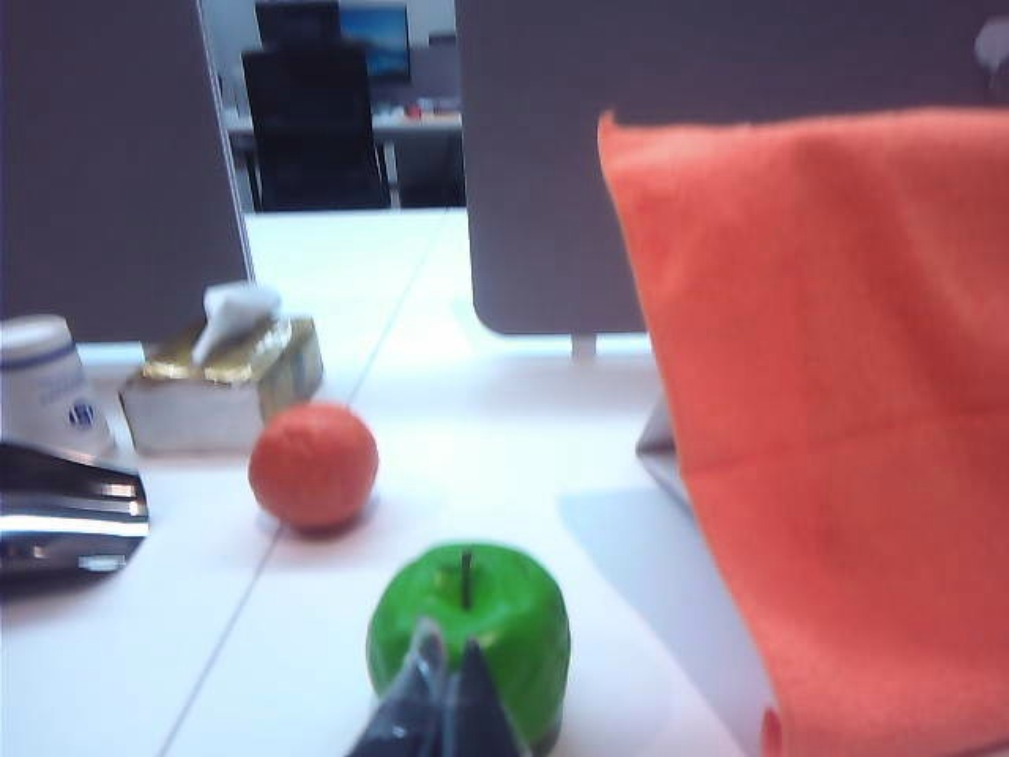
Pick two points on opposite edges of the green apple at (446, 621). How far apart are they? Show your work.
Physical span ≈ 7.6 cm
Edge pixels: (380, 599), (568, 663)
Span in pixels = sqrt((568 - 380)^2 + (663 - 599)^2) = 199 px
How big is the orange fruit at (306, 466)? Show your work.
Physical span ≈ 7.0 cm
Edge pixels: (249, 466), (377, 466)
Span in pixels = 377 - 249 = 128 px
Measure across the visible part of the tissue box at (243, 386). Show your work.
Physical span ≈ 15.2 cm
Edge pixels: (122, 399), (321, 379)
Span in pixels = sqrt((321 - 122)^2 + (399 - 379)^2) = 200 px
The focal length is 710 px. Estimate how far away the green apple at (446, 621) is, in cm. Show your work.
Depth = focal length * physical span / span in pixels = 710 * 7.6 / 199 = 27.1 cm
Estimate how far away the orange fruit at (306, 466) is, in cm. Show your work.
Depth = focal length * physical span / span in pixels = 710 * 7.0 / 128 = 38.8 cm
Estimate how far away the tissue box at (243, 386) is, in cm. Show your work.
Depth = focal length * physical span / span in pixels = 710 * 15.2 / 200 = 54.0 cm
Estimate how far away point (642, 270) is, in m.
0.283
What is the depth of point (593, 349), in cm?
66.4
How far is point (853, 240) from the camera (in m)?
0.281
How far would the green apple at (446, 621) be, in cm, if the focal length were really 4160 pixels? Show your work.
Depth = focal length * physical span / span in pixels = 4160 * 7.6 / 199 = 158.9 cm
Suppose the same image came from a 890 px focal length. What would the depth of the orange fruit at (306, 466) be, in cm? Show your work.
Depth = focal length * physical span / span in pixels = 890 * 7.0 / 128 = 48.7 cm
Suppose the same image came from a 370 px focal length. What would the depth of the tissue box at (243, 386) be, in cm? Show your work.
Depth = focal length * physical span / span in pixels = 370 * 15.2 / 200 = 28.1 cm
